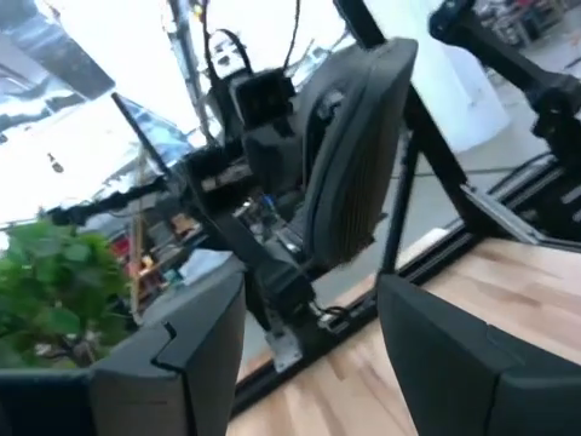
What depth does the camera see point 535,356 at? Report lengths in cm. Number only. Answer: 6.3
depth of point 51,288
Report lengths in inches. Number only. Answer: 16.3
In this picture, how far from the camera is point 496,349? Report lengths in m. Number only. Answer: 0.065
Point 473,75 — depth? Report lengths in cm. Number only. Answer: 361.7
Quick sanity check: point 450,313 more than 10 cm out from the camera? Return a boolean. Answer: False
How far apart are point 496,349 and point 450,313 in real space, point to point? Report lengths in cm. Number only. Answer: 1.5
